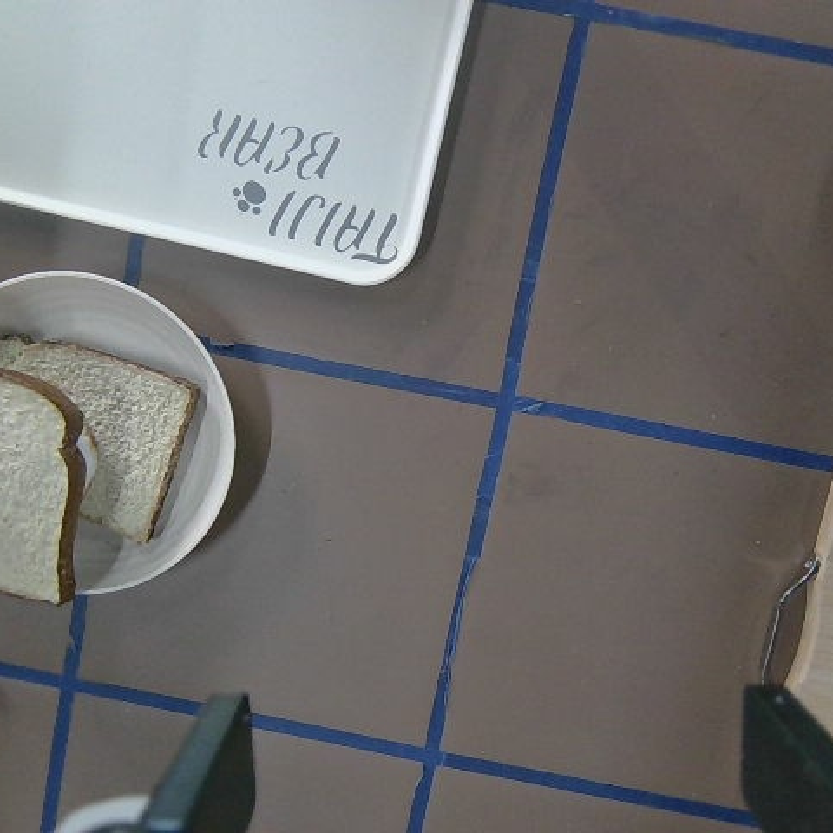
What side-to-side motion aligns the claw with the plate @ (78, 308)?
It comes to 9.1 inches to the left.
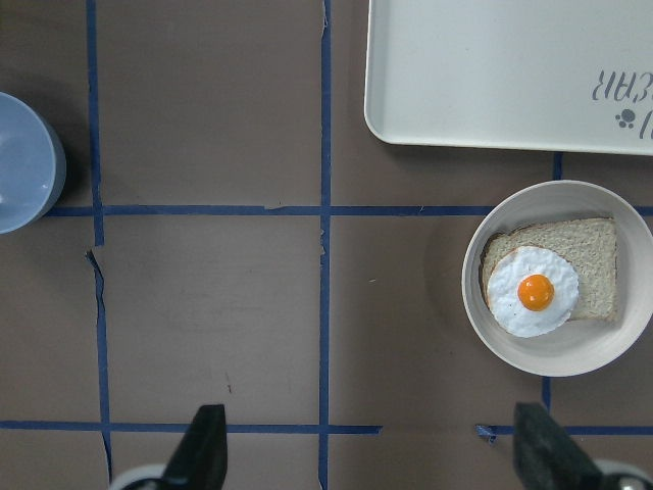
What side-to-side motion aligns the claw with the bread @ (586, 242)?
It comes to 9.7 inches to the right.
